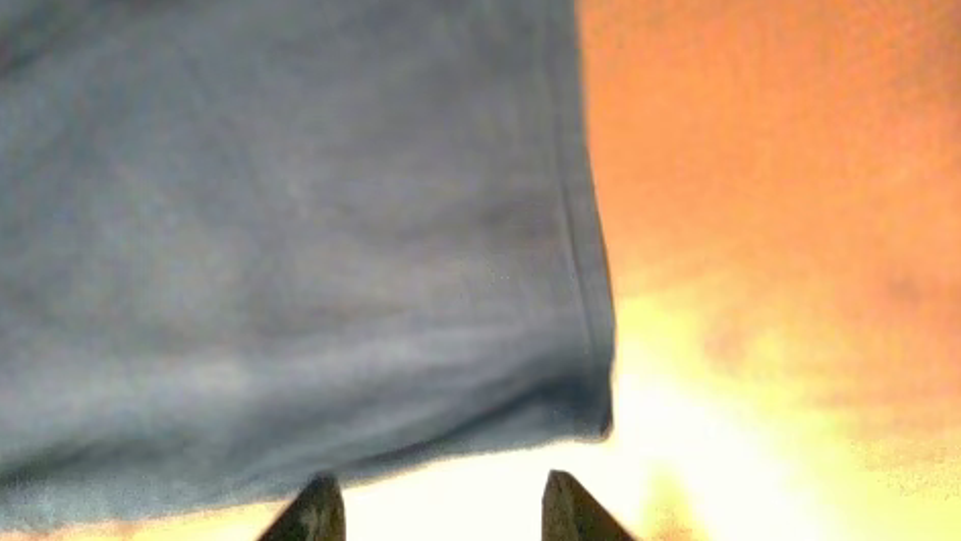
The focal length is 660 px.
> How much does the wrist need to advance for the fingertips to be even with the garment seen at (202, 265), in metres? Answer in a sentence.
Ignoring sideways offset, the garment seen at (202, 265) is ahead of the fingertips along the gripper's pointing direction by 0.20 m.
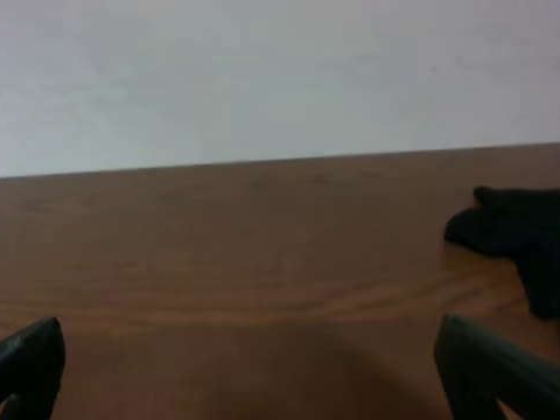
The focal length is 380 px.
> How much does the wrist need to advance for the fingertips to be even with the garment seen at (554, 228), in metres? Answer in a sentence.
Ignoring sideways offset, the garment seen at (554, 228) is ahead of the fingertips along the gripper's pointing direction by 0.26 m.
